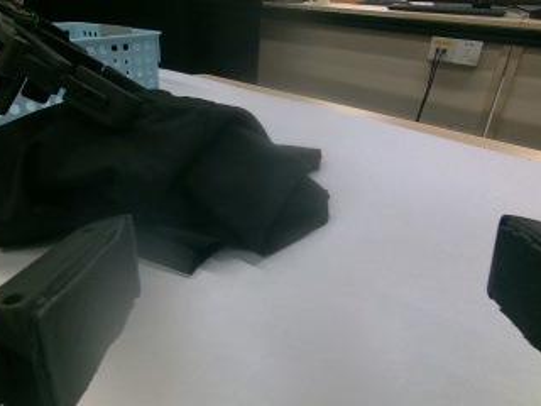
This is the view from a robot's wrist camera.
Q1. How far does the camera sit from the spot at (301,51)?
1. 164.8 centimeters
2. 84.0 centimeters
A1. 1. 164.8 centimeters

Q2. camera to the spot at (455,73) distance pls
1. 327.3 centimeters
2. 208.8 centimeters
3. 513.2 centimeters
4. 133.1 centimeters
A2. 4. 133.1 centimeters

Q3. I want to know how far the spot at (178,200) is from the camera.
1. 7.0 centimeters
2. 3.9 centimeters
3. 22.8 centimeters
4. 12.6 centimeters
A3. 3. 22.8 centimeters

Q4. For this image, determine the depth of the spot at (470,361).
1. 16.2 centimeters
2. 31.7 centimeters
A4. 1. 16.2 centimeters

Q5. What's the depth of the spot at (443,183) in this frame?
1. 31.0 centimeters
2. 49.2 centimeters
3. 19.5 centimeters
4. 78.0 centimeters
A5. 1. 31.0 centimeters

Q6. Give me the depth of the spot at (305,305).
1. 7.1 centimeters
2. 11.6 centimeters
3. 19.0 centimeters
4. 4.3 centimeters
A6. 3. 19.0 centimeters

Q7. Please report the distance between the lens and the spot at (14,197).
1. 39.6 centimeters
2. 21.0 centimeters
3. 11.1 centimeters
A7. 2. 21.0 centimeters

